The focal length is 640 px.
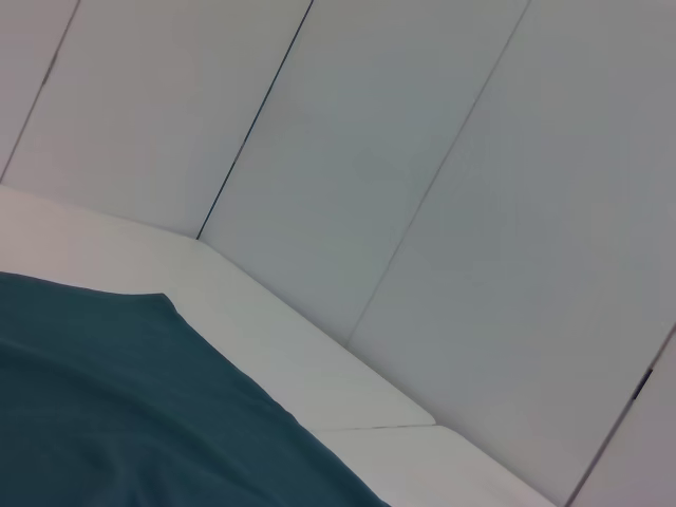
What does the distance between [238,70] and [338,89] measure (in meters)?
0.180

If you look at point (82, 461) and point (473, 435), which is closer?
point (82, 461)

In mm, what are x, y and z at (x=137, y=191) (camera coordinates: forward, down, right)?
(1088, -112, -324)

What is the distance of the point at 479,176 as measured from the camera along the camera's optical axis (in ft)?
3.151

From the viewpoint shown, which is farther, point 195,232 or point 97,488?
point 195,232

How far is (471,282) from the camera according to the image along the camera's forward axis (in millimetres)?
936

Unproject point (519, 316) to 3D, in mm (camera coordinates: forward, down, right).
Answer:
(890, 80, 259)

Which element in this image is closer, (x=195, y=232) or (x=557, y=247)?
(x=557, y=247)

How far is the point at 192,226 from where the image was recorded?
121.4 cm

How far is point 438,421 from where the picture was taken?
0.917 metres

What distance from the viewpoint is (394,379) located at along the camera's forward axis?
971mm

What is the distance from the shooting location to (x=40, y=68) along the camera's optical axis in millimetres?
889

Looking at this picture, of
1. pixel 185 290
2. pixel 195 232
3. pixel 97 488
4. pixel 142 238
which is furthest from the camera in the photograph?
pixel 195 232

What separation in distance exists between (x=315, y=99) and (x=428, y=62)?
8.55 inches

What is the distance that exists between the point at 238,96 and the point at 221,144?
0.298 ft

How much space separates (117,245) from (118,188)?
0.554 feet

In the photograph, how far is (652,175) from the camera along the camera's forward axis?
0.832 meters

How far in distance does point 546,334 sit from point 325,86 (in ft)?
1.894

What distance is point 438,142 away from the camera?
100.7 cm

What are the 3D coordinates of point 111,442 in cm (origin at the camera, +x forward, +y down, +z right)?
(44.5, 12.6, -15.0)

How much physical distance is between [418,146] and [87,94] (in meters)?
0.506

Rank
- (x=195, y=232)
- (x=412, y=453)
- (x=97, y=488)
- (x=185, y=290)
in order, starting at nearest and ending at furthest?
(x=97, y=488), (x=412, y=453), (x=185, y=290), (x=195, y=232)

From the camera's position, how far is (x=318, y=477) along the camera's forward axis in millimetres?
548
